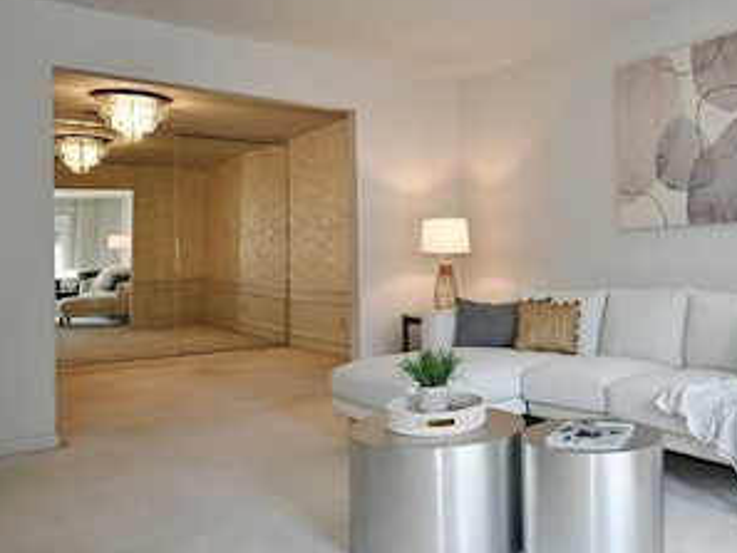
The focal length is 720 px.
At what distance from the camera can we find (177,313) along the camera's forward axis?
8025 mm

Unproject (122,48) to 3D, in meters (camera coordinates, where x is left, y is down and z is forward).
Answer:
(1.38, -1.36, 4.65)

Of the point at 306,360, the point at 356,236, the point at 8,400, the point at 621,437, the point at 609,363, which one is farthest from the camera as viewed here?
the point at 306,360

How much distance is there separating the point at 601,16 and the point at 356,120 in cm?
198

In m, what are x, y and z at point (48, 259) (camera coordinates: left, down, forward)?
(1.68, -0.11, 4.47)

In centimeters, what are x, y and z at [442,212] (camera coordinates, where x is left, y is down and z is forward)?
(-62, -52, 575)

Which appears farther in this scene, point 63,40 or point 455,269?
point 455,269

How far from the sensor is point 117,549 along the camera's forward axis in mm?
2784

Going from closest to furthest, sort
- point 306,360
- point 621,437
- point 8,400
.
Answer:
point 621,437, point 8,400, point 306,360

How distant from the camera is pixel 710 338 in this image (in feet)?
10.7

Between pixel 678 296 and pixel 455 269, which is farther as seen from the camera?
pixel 455 269

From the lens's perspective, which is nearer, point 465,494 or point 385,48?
point 465,494

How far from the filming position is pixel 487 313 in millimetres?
4222

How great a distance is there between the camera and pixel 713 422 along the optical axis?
2547 millimetres

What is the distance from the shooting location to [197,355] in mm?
7925

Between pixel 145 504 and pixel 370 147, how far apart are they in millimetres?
3023

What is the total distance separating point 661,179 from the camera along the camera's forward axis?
157 inches

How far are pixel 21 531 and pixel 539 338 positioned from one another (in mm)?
2429

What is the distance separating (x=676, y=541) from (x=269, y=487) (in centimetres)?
176

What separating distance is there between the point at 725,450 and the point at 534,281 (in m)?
2.64

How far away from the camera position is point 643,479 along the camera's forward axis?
208 centimetres

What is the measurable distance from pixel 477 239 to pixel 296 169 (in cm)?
302

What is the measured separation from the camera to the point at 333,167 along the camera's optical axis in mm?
7317
